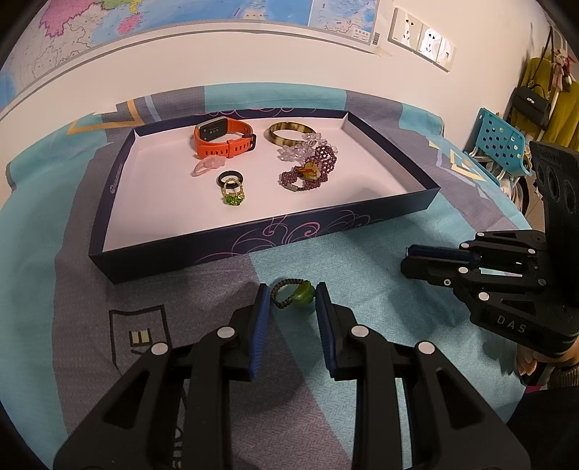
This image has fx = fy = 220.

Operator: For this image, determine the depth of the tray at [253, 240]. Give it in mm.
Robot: 135 mm.
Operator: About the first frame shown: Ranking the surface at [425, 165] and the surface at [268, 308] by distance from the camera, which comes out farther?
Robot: Farther: the surface at [425, 165]
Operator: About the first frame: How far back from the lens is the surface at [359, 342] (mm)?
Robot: It's 71 mm away.
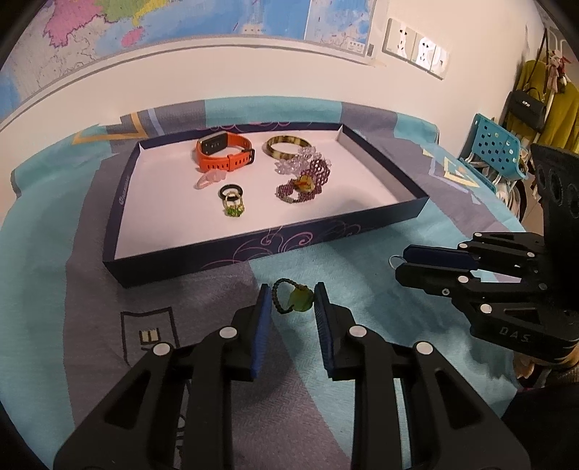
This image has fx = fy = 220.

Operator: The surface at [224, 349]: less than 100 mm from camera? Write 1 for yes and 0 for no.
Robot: 1
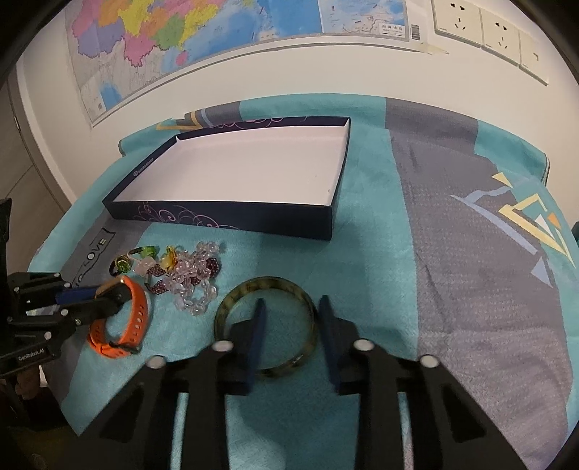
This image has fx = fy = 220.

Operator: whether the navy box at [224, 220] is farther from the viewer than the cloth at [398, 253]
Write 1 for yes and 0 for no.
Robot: 1
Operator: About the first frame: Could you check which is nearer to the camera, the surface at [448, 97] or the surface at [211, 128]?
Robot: The surface at [211, 128] is closer to the camera.
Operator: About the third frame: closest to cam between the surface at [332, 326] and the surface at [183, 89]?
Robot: The surface at [332, 326], it seems.
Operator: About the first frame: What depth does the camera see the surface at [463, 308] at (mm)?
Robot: Depth: 137 mm.
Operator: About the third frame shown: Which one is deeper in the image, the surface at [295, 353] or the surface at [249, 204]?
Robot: The surface at [249, 204].
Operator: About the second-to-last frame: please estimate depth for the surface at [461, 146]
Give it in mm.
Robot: 650 mm, roughly.
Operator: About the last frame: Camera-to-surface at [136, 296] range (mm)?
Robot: Roughly 119 mm.
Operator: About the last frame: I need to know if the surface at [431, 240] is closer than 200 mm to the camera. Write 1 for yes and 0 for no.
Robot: 1
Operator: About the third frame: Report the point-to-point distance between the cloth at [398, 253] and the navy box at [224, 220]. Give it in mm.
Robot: It comes to 134 mm.
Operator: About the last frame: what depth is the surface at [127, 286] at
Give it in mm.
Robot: About 131 mm from the camera.
